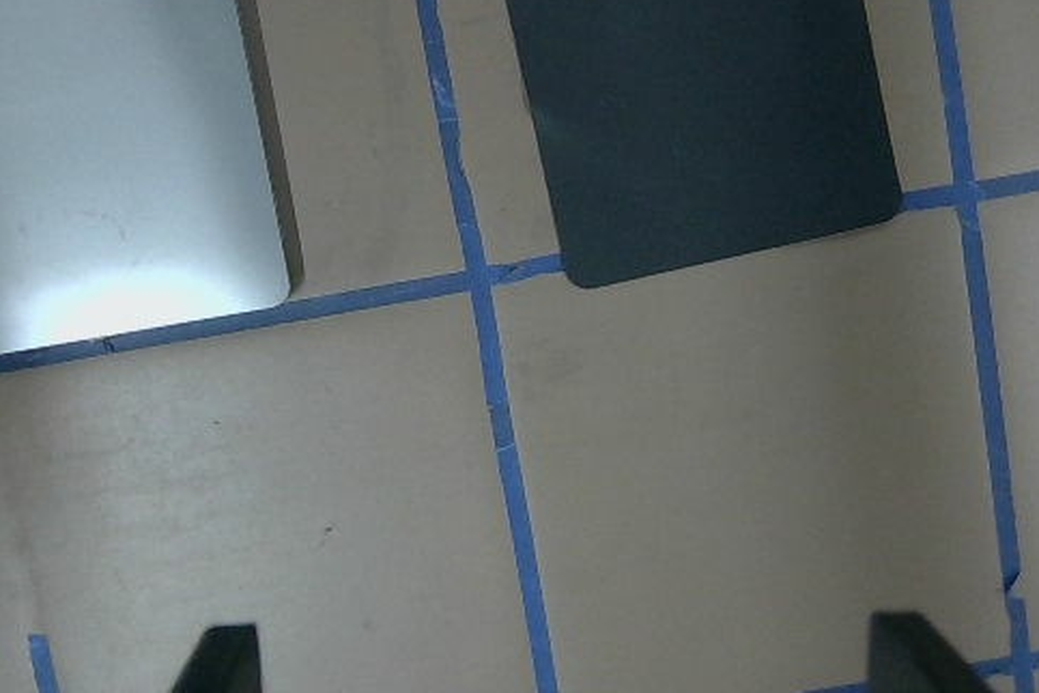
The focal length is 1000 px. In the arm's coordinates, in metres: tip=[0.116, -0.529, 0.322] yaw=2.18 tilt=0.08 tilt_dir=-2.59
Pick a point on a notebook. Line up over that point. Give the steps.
Notebook: at (5, 108)
Spot straight below the gripper: (508, 379)
Gap right in the image ≈ -0.234 m
Gap up in the image ≈ 0.135 m
Image right, in the arm's axes = (cos(yaw), sin(yaw)) = (cos(2.18), sin(2.18)) = (-0.572, 0.820)
Image up, in the arm's axes = (-sin(yaw), cos(yaw)) = (-0.820, -0.572)
Move = gap right * image right + gap up * image up = -0.234 * (-0.572, 0.820) + 0.135 * (-0.820, -0.572) = (0.023, -0.269) m
Target = tip + move = (0.116, -0.529) + (0.023, -0.269) = (0.139, -0.798) m
Length of the move = sqrt(0.023^2 + (-0.269)^2) = 0.270 m
Lined up before the move (within 0.02 m)? 0.270 >= 0.02, so no
